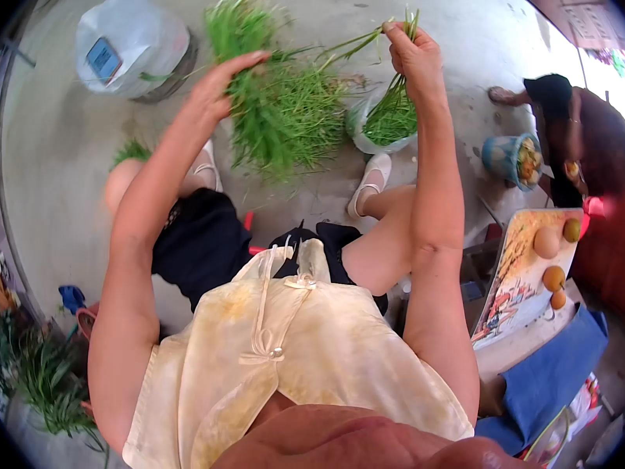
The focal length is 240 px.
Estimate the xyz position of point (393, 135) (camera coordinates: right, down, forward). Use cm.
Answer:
(26.9, -32.9, 72.2)

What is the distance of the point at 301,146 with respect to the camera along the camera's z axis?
0.743m

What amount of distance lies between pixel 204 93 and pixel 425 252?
0.379 m

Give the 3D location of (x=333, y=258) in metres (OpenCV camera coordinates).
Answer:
(0.045, 0.051, 0.508)

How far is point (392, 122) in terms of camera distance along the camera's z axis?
697 mm

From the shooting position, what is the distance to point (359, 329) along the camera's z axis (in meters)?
0.257

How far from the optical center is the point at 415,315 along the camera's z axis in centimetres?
26.9

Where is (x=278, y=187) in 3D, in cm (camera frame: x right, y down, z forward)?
(-11.5, -16.0, 80.5)

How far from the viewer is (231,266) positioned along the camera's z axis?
1.600 feet

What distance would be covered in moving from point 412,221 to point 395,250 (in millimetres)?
88

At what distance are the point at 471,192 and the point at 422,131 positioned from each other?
0.824m

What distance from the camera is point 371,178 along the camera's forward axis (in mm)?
777

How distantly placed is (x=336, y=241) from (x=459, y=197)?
30.8 centimetres

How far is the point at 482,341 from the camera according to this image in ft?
1.575

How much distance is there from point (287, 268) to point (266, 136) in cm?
25.0

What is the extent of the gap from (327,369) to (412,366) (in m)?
0.082

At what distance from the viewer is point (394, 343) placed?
0.224 meters

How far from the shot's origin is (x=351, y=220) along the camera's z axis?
0.885 meters
